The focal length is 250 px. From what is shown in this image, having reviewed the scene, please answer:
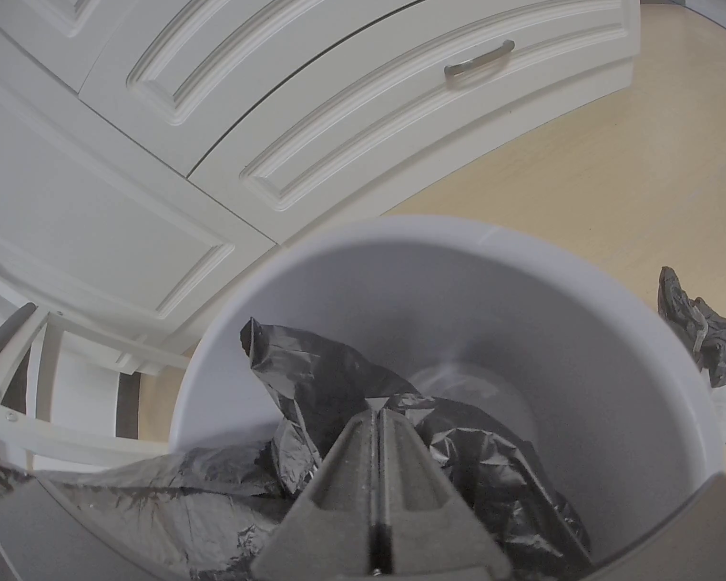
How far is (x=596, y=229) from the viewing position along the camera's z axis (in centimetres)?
23.3

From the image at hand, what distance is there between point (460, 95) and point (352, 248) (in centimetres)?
32.5

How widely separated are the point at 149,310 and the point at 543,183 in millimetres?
777

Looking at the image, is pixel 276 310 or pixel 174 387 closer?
pixel 276 310

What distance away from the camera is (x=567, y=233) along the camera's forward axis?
25.3 cm

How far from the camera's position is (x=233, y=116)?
22.7 centimetres

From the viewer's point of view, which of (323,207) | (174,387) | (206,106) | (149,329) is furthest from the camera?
(174,387)

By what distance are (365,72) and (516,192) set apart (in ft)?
0.862

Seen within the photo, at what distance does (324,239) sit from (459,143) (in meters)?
0.350

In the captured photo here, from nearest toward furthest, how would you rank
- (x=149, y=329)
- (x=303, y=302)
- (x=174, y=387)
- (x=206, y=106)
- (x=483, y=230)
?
(x=483, y=230)
(x=303, y=302)
(x=206, y=106)
(x=149, y=329)
(x=174, y=387)

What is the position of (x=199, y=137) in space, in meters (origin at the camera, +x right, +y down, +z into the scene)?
(-0.196, -0.179, 0.231)

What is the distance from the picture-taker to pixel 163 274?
38.0 cm

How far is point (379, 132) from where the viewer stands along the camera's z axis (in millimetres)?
293

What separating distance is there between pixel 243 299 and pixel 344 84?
268mm

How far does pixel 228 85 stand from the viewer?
19.7 centimetres

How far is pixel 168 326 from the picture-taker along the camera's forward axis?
1.645 feet

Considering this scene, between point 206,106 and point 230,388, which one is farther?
point 206,106

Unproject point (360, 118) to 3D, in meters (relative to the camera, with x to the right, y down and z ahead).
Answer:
(-0.005, -0.215, 0.271)

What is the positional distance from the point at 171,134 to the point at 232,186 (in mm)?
105

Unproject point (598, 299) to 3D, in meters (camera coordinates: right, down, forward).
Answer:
(0.056, 0.002, 0.044)

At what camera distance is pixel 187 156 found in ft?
0.799

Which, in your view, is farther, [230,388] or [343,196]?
[343,196]

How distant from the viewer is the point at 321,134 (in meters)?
0.277
